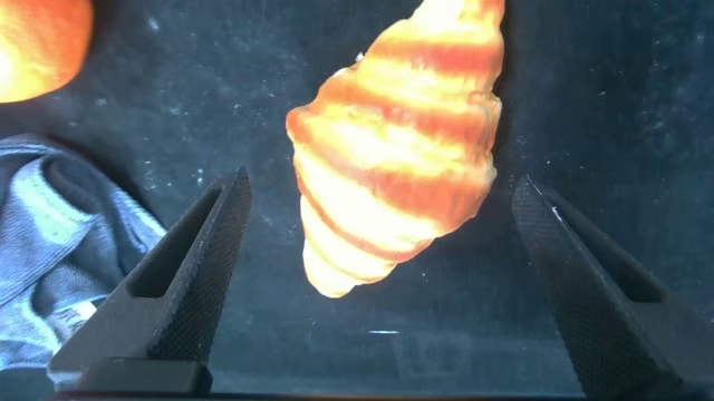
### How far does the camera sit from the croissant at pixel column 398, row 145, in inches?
around 4.8 in

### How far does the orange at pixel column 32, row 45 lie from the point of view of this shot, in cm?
around 12.2 cm

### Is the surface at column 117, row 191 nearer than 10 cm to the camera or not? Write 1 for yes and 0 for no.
0

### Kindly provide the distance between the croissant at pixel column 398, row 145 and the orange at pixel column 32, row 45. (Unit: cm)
around 12.9 cm

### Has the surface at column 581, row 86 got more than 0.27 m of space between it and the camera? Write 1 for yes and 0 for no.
0

